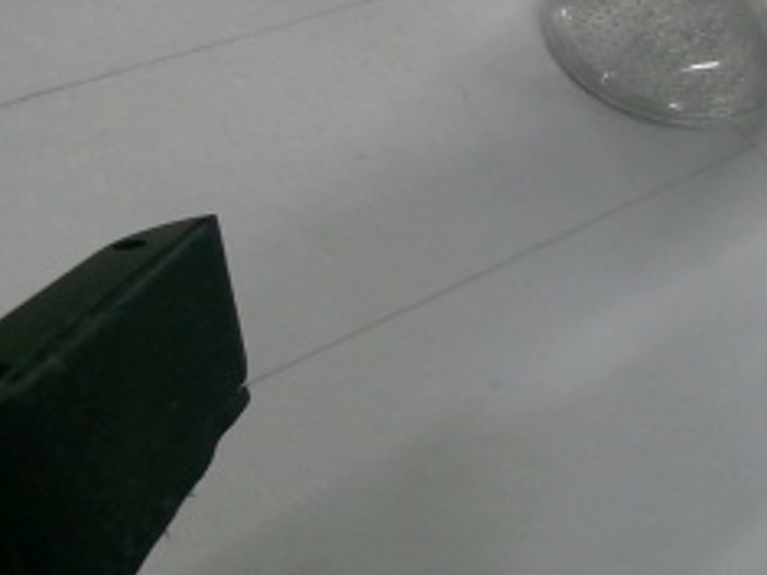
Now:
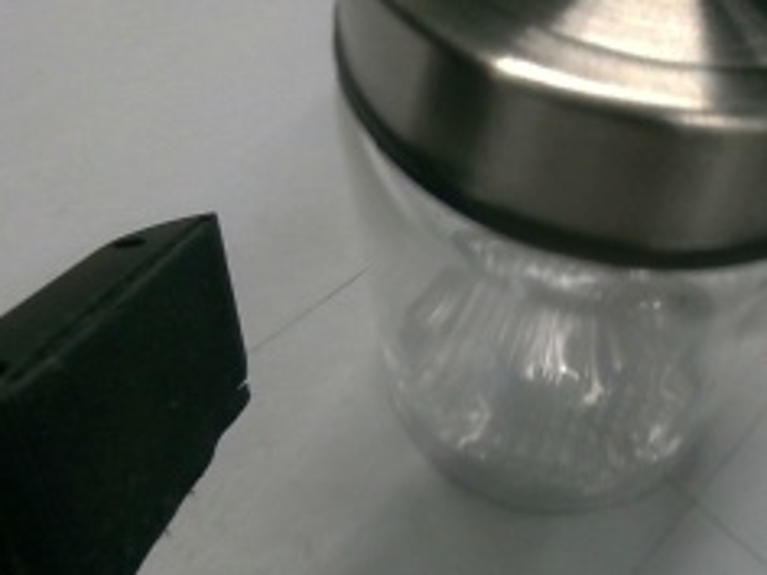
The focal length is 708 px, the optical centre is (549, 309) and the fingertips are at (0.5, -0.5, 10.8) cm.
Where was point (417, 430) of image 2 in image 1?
[559, 50]
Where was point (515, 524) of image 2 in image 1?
[618, 120]
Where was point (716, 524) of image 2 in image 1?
out of view
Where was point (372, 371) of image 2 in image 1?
[533, 11]
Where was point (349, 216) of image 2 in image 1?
out of view
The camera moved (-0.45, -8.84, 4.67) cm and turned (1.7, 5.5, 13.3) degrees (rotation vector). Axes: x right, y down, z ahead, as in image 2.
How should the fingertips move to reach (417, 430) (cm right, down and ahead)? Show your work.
Same point in image 1: (559, 50)
Lens distortion: small
Corrected for the turn = (559, 50) rotated by (-1.7, -5.5, -13.3) degrees = (434, 84)
Shift in y = 84 - 430 = -346 px
Pixels from centre = 84 - 309 = -225 px
Depth = (focal length · move down - pixels from centre · move ahead) / shift = (708 · (-8.84) - (-225) · 4.67) / (-346) = (-6258.72 - (-1050.75)) / (-346) = -5207.97 / (-346) = 15.1 cm
Right of the camera = (x - centre x) · depth / focal length = (417 - 549) · 15.1 / 708 = -2.8 cm
Down from the camera = (y - centre y) · depth / focal length = (430 - 309) · 15.1 / 708 = 2.6 cm
From the fingertips = (right, down, depth) - fingertips = (-2.8, 2.6, 15.1) - (0.5, -0.5, 10.8) = (-3.3, 3.1, 4.3) cm
Between the fingers? no
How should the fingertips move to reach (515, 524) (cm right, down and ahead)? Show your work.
Same point in image 1: (618, 120)
Lens distortion: small
Corrected for the turn = (618, 120) rotated by (-1.7, -5.5, -13.3) degrees = (508, 140)
Shift in y = 140 - 524 = -384 px
Pixels from centre = 140 - 309 = -169 px
Depth = (focal length · move down - pixels from centre · move ahead) / shift = (708 · (-8.84) - (-169) · 4.67) / (-384) = (-6258.72 - (-789.23)) / (-384) = -5469.49 / (-384) = 14.2 cm
Right of the camera = (x - centre x) · depth / focal length = (515 - 549) · 14.2 / 708 = -0.7 cm
Down from the camera = (y - centre y) · depth / focal length = (524 - 309) · 14.2 / 708 = 4.3 cm
From the fingertips = (right, down, depth) - fingertips = (-0.7, 4.3, 14.2) - (0.5, -0.5, 10.8) = (-1.2, 4.8, 3.4) cm
Between the fingers? no
